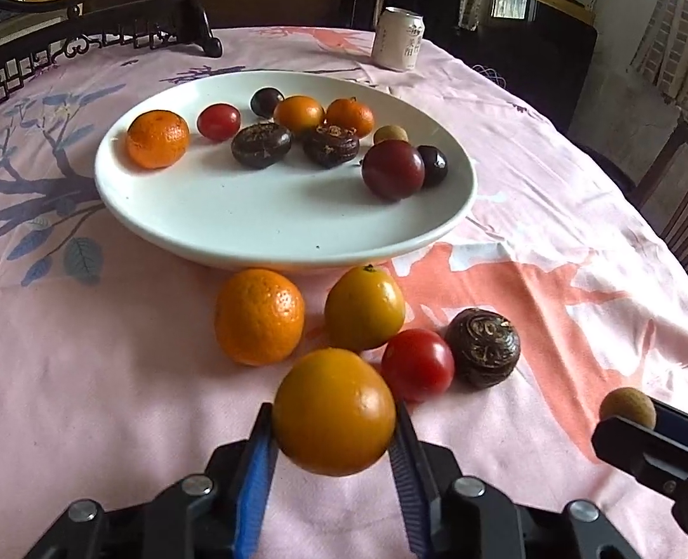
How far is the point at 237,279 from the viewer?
0.153 metres

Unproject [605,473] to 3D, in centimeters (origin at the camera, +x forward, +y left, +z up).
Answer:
(14.8, -13.5, -9.5)

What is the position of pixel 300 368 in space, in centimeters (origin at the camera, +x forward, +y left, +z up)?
(10.9, 1.2, -2.6)

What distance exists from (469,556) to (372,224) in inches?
7.77

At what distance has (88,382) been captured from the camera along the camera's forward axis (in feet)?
0.474

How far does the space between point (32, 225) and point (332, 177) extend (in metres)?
0.215

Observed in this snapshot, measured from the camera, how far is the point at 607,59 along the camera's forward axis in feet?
3.701

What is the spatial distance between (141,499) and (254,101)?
11.67 inches

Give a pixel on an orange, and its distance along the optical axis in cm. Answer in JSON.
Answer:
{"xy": [334, 421], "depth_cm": 9.9}

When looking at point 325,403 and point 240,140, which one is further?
point 240,140

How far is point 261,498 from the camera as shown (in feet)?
0.279

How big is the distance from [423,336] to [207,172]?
0.182m

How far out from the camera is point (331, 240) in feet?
0.722

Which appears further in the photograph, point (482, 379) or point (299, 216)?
point (299, 216)

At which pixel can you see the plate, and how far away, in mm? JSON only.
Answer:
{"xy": [267, 227], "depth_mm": 220}

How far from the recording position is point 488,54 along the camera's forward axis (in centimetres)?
206.1

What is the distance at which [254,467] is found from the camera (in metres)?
0.085

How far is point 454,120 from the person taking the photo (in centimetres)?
39.0

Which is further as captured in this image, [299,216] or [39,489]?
[299,216]
